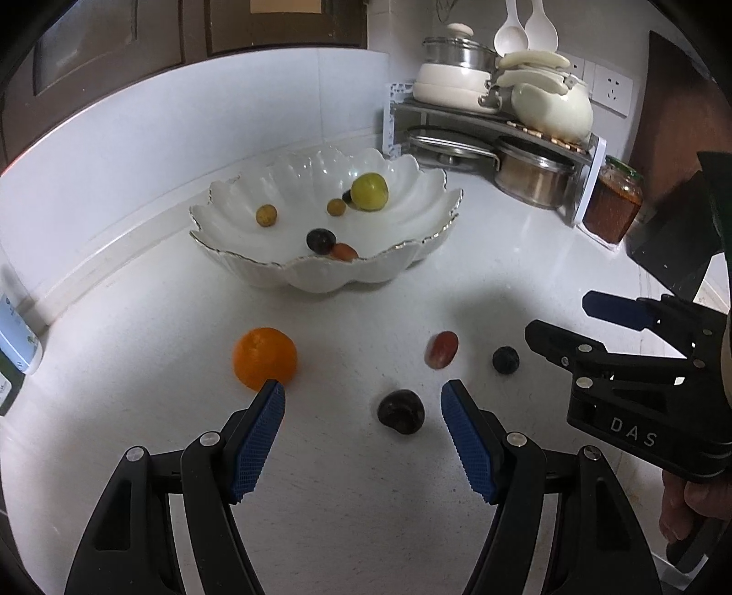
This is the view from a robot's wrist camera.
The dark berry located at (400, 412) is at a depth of 15.7 cm.
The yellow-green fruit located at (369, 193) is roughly 4.6 cm across.
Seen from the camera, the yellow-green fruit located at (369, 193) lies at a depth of 31.6 cm.
